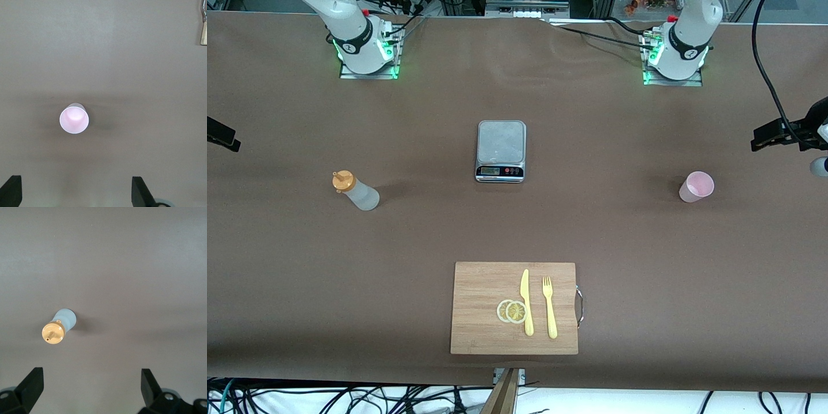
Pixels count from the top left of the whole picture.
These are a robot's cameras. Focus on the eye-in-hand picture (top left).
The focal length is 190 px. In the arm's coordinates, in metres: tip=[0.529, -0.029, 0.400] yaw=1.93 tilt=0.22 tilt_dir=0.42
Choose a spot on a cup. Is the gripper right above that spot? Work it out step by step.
Cup: at (74, 119)
Where the gripper would land: (83, 89)
Offset right in the picture ≈ -0.029 m
Offset up in the picture ≈ -0.083 m
Picture right, in the arm's axes = (cos(yaw), sin(yaw)) = (cos(1.93), sin(1.93)) = (-0.352, 0.936)
Picture up, in the arm's axes = (-sin(yaw), cos(yaw)) = (-0.936, -0.352)
Move = offset right · picture right + offset up · picture up = -0.029 · (-0.352, 0.936) + (-0.083) · (-0.936, -0.352) = (0.088, 0.002) m
Goal = tip + move = (0.529, -0.029) + (0.088, 0.002) = (0.617, -0.027) m
Length of the move = √(0.088² + 0.002²) = 0.088 m
Lined up (within 0.02 m)? 0.088 ≥ 0.02, so no
